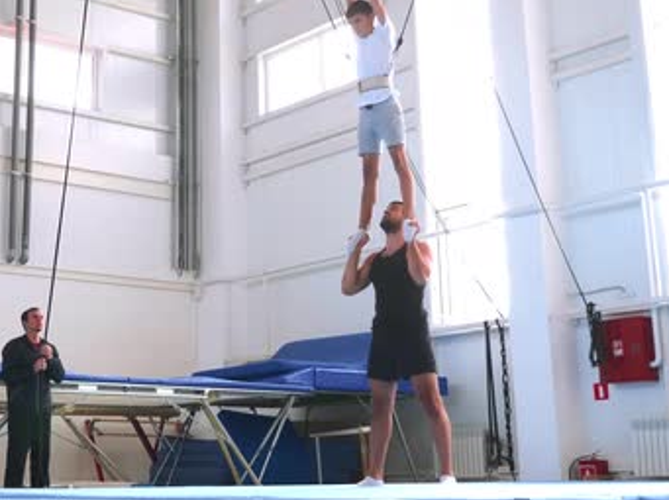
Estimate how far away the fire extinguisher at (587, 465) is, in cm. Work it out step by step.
Edge pixels: (568, 468), (609, 466)
Physical size ≈ 32.2 cm
Size in pixels = √((609 - 568)² + (468 - 466)²) = 41 px
Focal length ≈ 1090 px
Distance = focal length × physical size / size in pixels = 1090 × 32.2 / 41 = 856.0 cm
